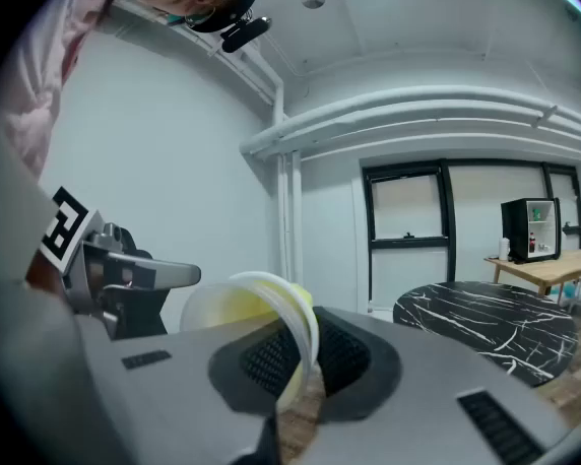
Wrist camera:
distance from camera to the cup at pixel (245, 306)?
111 millimeters from the camera.

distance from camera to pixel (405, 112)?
836 millimeters from the camera.

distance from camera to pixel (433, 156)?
1096 millimeters from the camera.

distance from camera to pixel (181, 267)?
153 millimeters from the camera.

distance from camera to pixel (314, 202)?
1676 millimeters from the camera.

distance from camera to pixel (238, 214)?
1559 millimeters from the camera.

